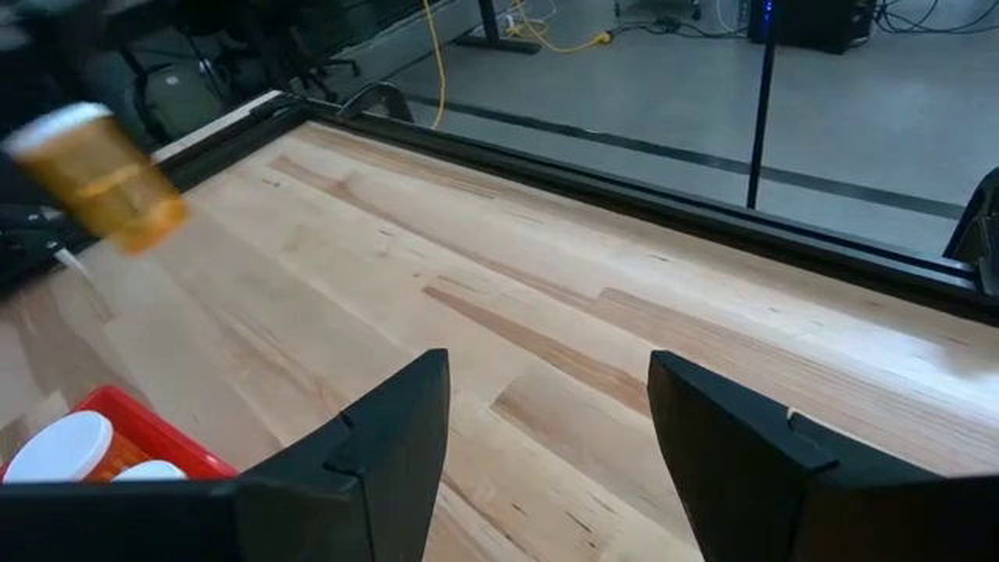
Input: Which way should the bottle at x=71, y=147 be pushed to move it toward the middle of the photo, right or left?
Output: right
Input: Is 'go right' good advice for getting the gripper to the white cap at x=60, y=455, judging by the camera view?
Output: no
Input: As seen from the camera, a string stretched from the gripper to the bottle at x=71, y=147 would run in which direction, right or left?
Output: left
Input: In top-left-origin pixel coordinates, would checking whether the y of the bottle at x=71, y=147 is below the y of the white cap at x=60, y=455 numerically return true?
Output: yes
